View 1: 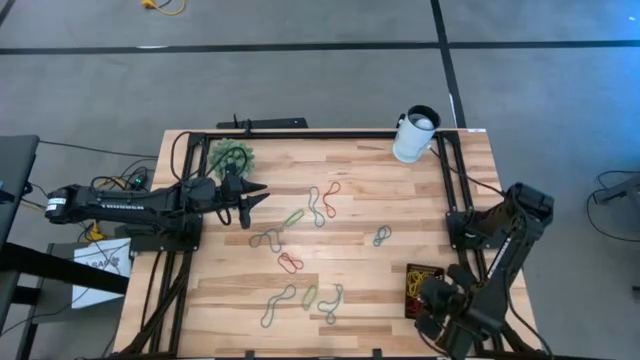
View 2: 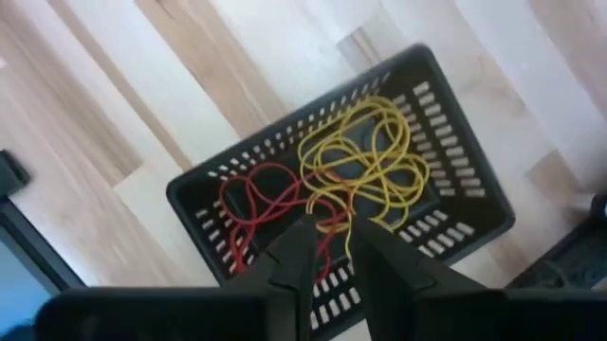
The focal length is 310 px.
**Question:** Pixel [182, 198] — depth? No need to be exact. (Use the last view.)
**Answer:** 16 centimetres.

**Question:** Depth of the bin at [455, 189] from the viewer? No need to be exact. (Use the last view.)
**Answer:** 19 centimetres.

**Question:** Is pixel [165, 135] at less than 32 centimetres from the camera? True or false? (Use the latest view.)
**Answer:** True.

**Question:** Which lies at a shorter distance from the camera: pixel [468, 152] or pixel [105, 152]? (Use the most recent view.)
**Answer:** Pixel [468, 152].

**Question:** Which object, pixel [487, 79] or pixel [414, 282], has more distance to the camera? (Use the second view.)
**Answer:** Pixel [487, 79].

